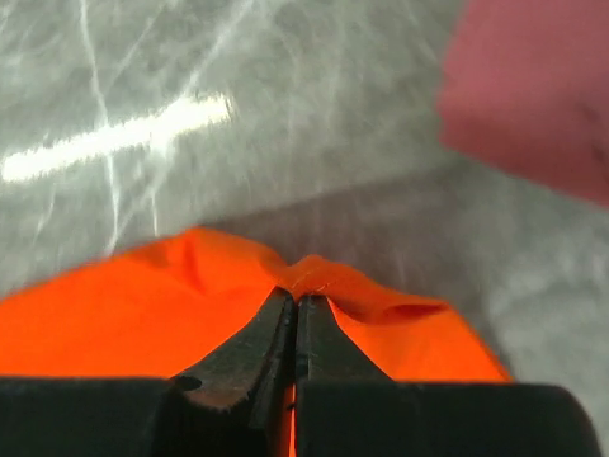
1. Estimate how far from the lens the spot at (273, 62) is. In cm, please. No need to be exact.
22 cm
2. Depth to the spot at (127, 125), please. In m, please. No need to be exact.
0.24 m
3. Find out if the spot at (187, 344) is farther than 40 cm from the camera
no
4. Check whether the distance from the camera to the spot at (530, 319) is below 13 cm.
no
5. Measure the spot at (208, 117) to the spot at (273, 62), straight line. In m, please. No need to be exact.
0.04 m
